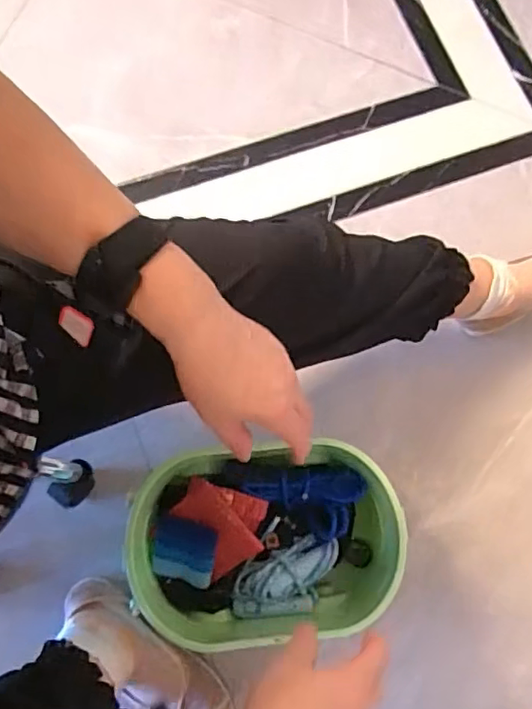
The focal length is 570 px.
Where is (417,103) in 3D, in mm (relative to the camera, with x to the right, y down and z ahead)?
(247, -407, 943)

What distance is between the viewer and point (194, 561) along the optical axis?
663 millimetres

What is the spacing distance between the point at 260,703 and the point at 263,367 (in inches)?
7.98

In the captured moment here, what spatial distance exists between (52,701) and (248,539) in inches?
9.79

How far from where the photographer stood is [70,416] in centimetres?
51.5

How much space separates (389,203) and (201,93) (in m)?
0.352

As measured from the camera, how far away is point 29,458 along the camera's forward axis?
0.487 metres

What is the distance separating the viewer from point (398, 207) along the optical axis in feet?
2.936

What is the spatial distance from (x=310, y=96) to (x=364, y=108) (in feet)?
0.300

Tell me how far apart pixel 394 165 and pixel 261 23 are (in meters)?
0.320

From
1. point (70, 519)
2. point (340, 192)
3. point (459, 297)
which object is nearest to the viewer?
point (459, 297)

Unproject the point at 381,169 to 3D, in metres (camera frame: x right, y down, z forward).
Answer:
(0.182, -0.290, 0.909)

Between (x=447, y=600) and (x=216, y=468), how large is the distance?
345 mm

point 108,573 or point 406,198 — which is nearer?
point 108,573

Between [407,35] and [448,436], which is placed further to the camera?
[407,35]

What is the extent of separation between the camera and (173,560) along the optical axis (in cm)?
67.1

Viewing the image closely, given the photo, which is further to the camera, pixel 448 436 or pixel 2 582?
pixel 448 436

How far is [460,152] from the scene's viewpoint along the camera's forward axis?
926 millimetres

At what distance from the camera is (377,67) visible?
3.124ft

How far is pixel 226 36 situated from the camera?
3.075 feet

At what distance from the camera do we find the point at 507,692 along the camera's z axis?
710 mm

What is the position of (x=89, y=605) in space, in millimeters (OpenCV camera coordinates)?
(-201, 286, 642)

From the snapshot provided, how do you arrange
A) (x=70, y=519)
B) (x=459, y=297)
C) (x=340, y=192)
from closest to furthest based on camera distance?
(x=459, y=297)
(x=70, y=519)
(x=340, y=192)
